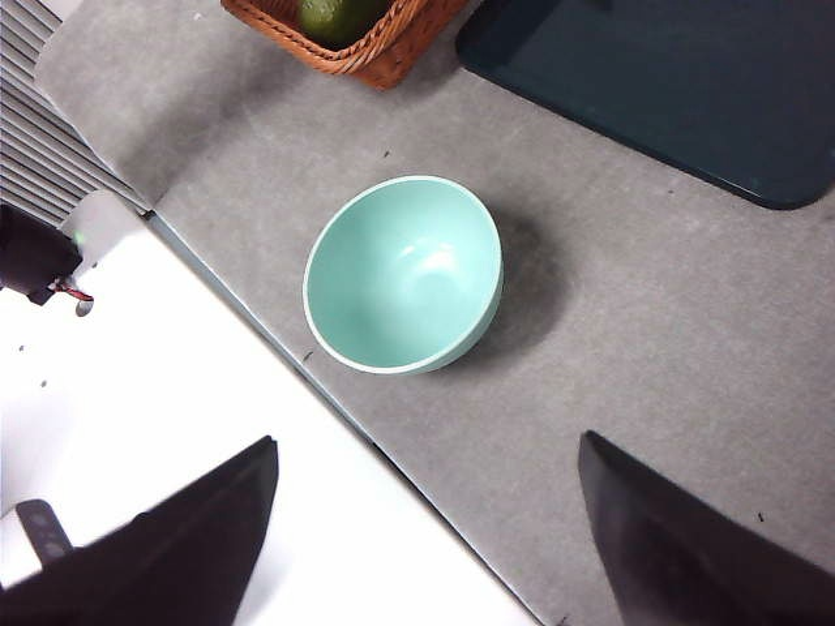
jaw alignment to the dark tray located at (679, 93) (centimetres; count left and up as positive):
-15.3, 6.6
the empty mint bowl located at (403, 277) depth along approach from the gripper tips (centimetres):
26.1
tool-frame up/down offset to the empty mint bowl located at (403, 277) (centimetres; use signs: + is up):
-4.6
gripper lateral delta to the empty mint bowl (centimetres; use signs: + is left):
1.6
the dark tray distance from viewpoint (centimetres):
36.0
